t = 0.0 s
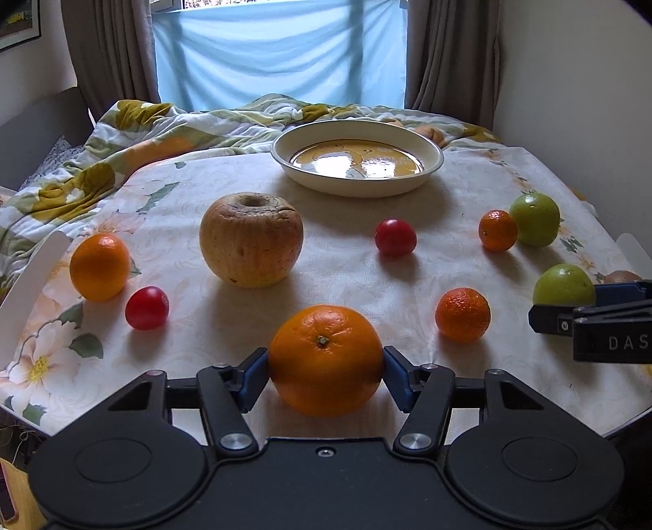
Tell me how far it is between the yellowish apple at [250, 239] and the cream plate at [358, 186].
12.9 cm.
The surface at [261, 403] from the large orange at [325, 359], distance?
5.5 cm.
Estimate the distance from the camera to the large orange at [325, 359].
12.5 cm.
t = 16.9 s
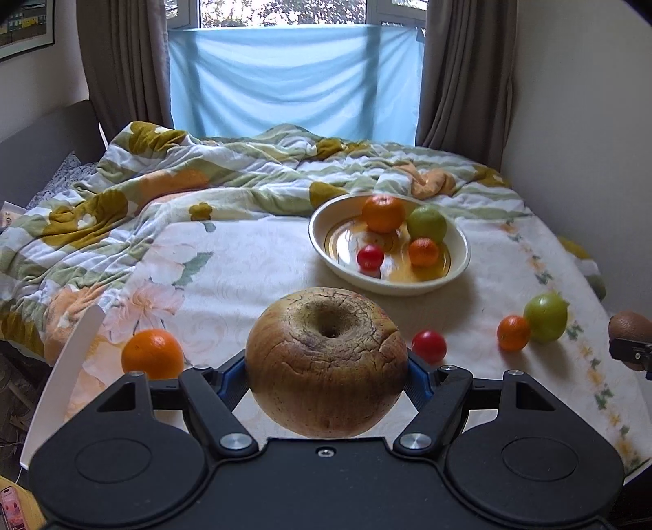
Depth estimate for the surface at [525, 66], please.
83.9 cm.
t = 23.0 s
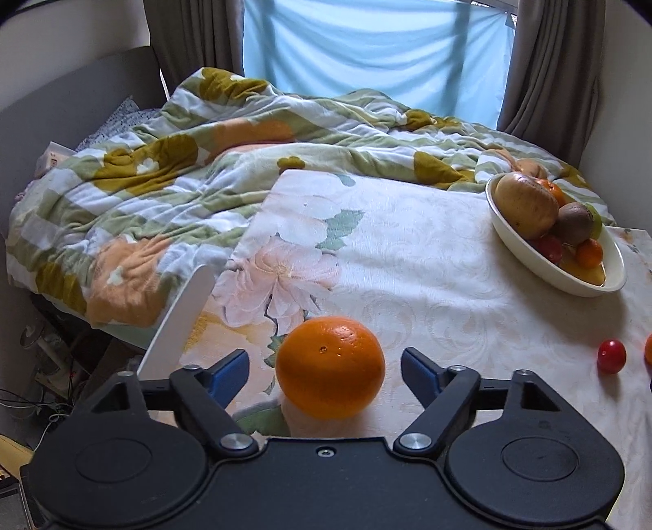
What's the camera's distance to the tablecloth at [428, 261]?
24.8 cm.
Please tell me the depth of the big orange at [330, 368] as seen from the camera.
14.1 cm.
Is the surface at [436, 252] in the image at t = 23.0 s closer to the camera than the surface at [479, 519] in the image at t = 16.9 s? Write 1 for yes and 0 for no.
0
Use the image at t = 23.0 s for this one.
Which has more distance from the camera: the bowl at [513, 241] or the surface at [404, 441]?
The bowl at [513, 241].
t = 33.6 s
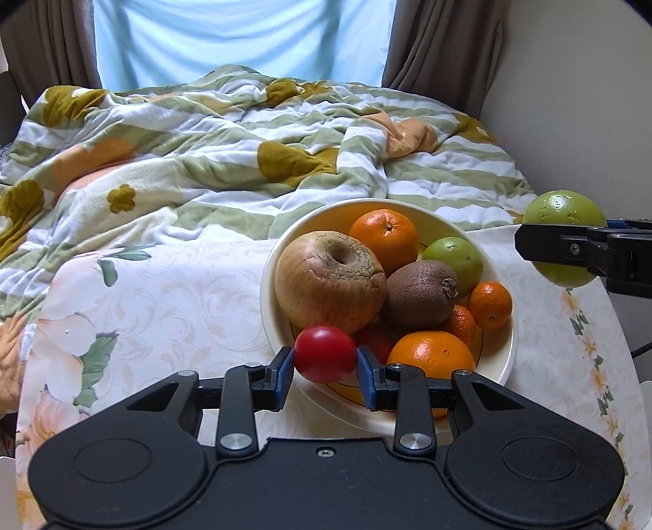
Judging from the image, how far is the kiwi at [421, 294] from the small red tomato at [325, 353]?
7.7 cm.
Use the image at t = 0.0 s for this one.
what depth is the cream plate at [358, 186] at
25.8 cm.
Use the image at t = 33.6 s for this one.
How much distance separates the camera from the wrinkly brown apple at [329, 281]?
16.7 cm.
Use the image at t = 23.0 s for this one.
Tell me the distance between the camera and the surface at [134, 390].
7.7 cm.
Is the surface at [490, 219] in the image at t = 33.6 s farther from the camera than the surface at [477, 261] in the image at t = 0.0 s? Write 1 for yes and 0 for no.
1
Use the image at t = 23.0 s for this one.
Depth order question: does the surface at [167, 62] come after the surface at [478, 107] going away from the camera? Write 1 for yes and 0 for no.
0
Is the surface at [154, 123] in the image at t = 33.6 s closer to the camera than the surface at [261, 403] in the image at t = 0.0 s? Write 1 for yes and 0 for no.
0
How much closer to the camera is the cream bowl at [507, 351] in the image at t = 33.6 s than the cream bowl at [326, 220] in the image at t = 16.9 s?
19.6 cm.
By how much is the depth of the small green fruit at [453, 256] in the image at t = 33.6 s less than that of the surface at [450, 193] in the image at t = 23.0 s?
11.6 cm.
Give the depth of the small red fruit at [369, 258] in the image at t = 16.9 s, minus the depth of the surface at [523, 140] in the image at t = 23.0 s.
-76.5 cm.
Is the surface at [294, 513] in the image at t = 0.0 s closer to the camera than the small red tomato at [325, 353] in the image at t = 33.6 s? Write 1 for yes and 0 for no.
1
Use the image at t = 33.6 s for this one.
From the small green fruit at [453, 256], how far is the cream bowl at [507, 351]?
8.2 cm.
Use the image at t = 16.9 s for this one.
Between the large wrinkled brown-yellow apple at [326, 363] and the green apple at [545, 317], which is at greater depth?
The green apple.
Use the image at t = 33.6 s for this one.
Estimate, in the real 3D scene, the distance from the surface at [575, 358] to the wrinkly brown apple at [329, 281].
27.0 cm.
